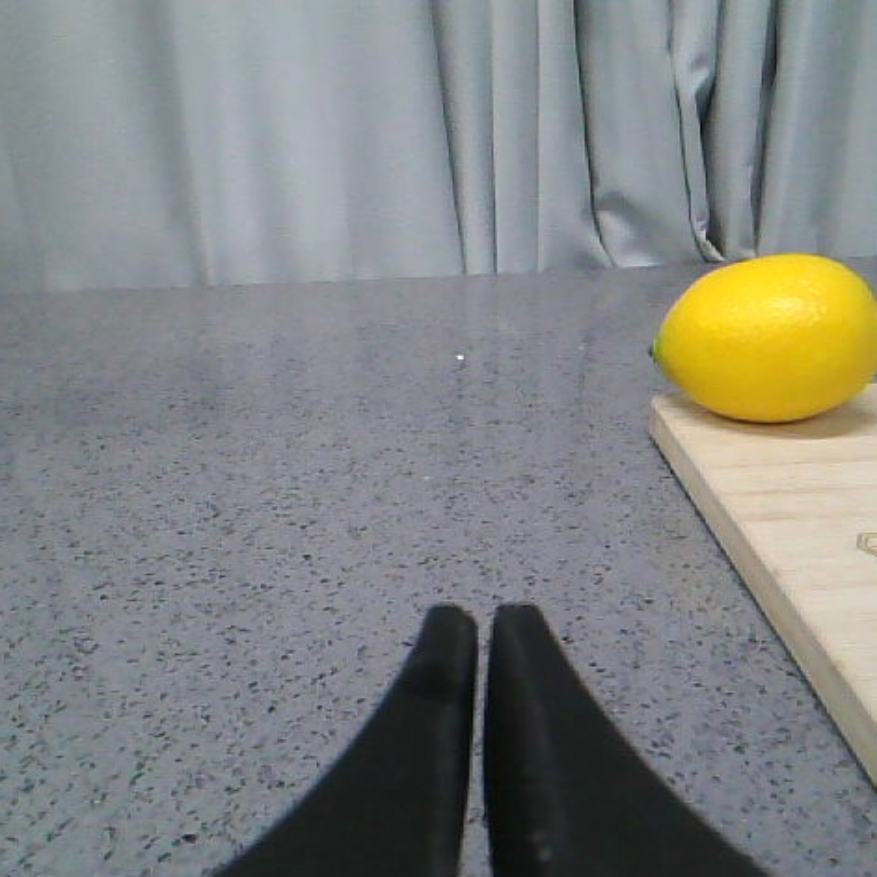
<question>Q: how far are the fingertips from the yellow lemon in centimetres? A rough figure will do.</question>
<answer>25 cm.</answer>
